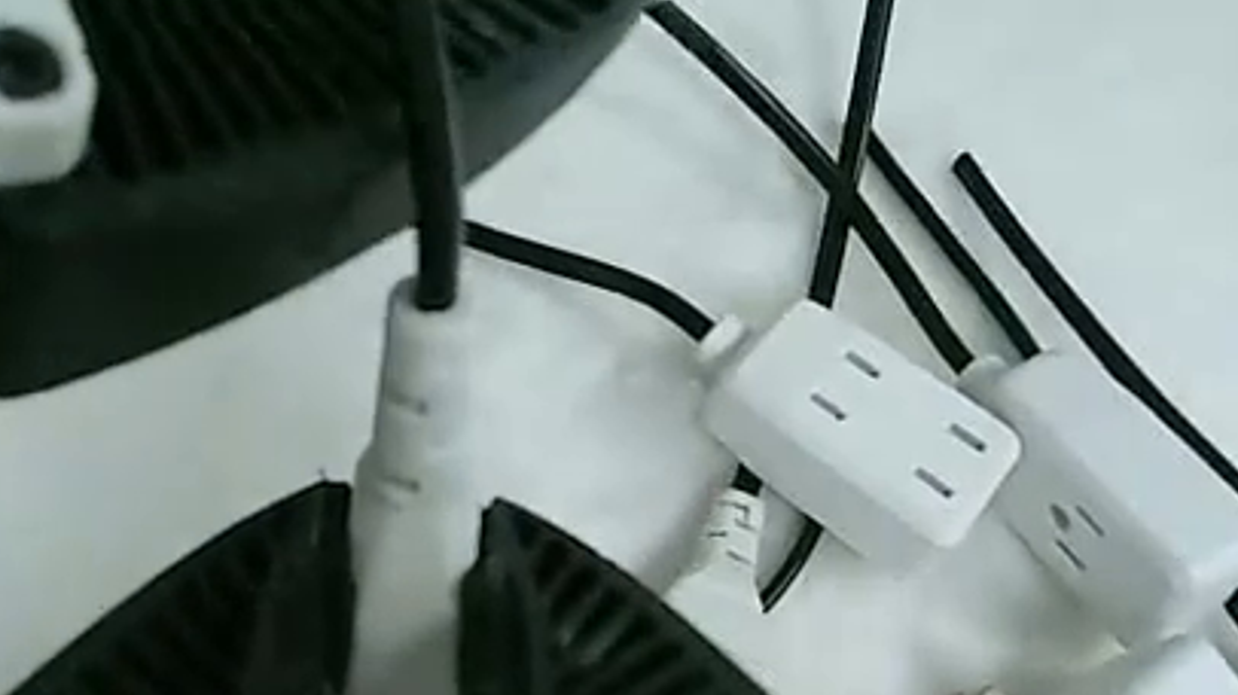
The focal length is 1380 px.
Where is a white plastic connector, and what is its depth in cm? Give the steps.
Location: (867, 443)
Endpoints: (732, 346), (975, 520)
Size in the image = √((975 - 732)² + (520 - 346)²) = 299 px
Actual size ≈ 5.3 cm
Distance = focal length × actual size / size in the image = 1380 × 5.3 / 299 = 24.5 cm
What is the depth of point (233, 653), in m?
0.109
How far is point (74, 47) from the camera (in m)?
0.082
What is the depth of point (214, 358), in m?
0.274
